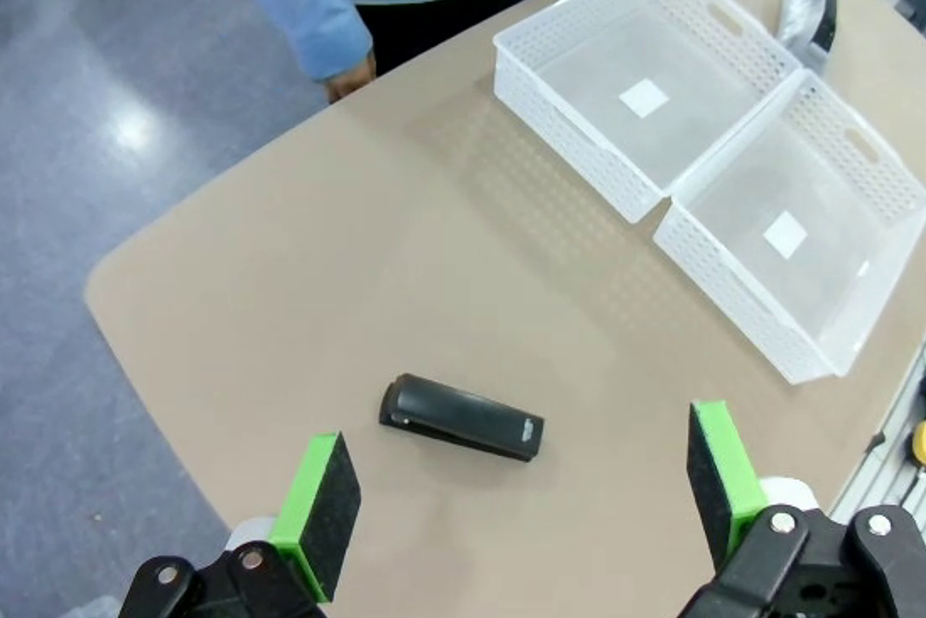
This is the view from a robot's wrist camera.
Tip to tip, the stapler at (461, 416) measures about 0.12 m.
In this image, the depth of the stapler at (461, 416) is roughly 0.41 m.
